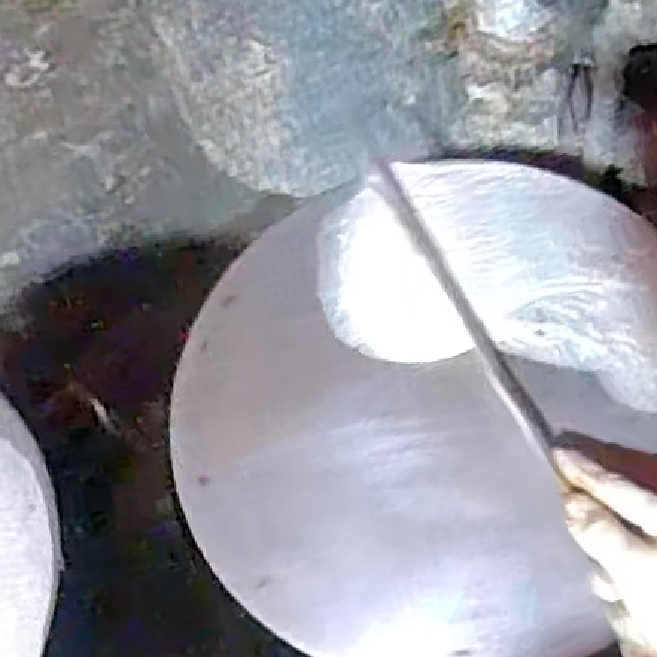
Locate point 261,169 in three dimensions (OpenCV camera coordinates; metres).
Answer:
(-0.068, -0.170, 1.041)

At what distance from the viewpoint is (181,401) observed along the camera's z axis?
0.631 meters

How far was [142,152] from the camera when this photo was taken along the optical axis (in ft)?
4.371

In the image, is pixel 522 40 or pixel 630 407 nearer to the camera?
pixel 630 407

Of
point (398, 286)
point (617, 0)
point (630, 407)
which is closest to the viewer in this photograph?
point (630, 407)

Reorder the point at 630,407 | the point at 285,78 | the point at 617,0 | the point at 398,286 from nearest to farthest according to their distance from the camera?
the point at 630,407
the point at 398,286
the point at 617,0
the point at 285,78

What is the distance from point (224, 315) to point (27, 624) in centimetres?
24.2

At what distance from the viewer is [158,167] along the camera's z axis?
135.6 centimetres

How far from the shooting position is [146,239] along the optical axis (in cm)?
140.7

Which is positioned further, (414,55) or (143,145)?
(143,145)

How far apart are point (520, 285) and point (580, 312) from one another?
45 mm

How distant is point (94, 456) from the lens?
141.5 centimetres

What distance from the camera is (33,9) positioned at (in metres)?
1.136

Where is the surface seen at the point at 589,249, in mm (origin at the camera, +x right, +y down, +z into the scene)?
(182, -55, 617)

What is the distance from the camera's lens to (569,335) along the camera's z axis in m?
0.586

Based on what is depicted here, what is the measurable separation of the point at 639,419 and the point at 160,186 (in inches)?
38.03

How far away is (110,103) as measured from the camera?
49.50 inches

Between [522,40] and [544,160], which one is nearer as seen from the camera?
[522,40]

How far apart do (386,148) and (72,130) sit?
1.486ft

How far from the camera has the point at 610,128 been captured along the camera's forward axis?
94.0 cm

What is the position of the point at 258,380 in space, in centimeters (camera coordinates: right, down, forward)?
(-4.5, 3.6, 61.4)

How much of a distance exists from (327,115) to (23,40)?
1.296ft

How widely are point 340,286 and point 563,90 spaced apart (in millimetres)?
447
